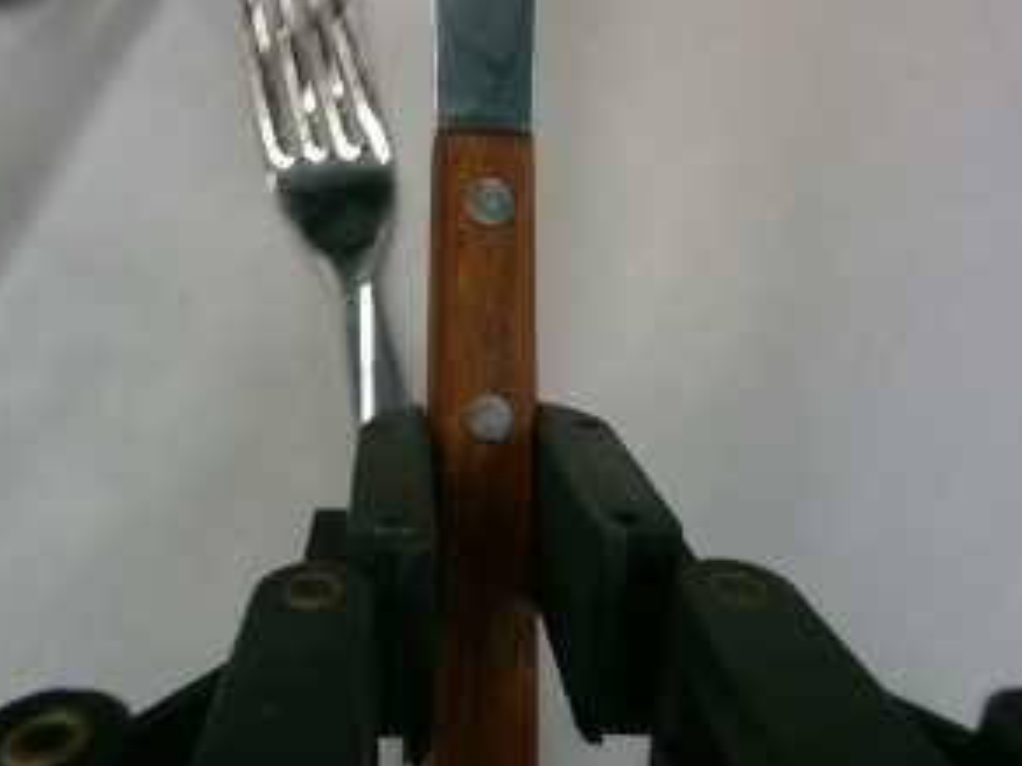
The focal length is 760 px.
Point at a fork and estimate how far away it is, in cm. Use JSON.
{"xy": [330, 162], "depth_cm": 15.1}
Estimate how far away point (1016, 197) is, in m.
0.16
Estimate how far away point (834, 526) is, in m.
0.15
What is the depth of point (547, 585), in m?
0.08
